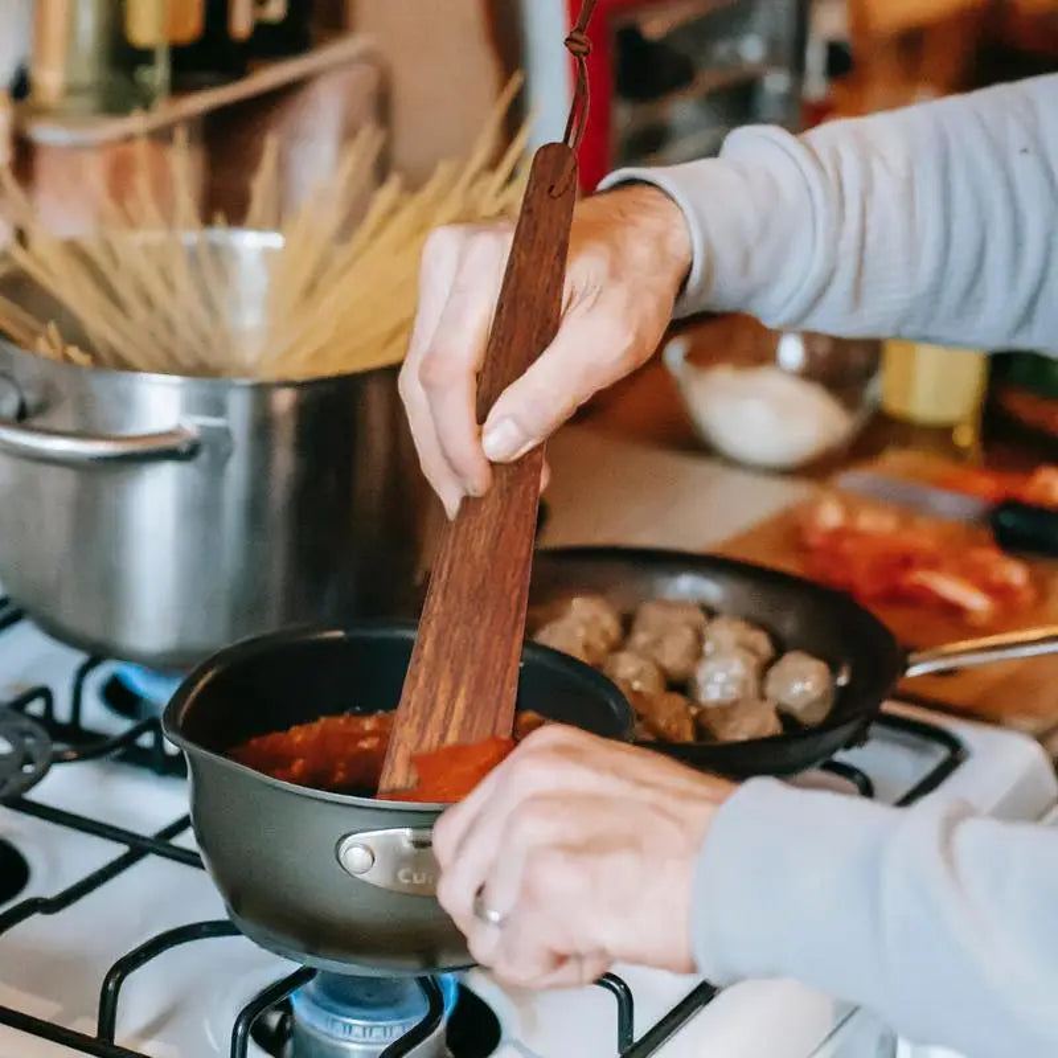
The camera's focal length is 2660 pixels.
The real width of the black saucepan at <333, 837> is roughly 146mm.
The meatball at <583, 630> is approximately 41mm in width.
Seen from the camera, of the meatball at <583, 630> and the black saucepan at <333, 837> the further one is the meatball.
